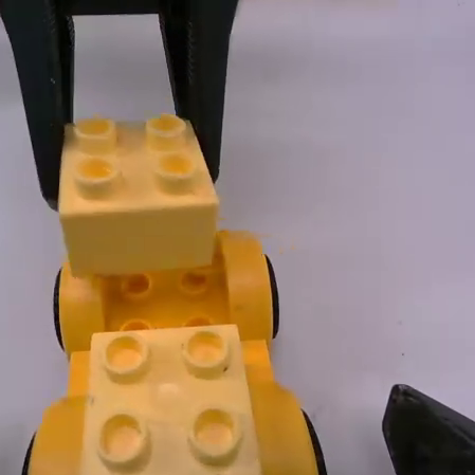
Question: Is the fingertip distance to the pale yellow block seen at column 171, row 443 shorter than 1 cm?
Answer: no

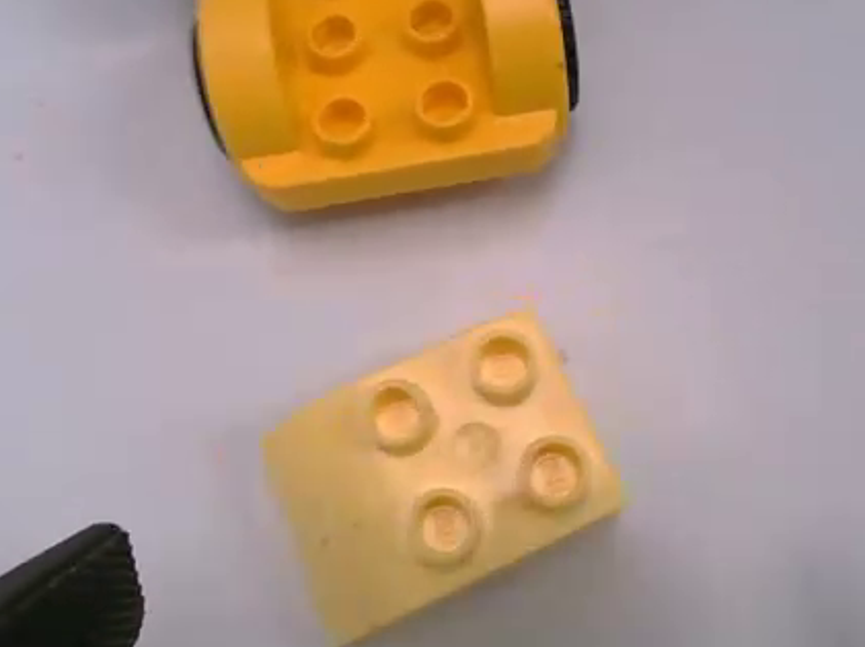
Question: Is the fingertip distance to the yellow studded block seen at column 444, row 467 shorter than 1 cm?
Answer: no

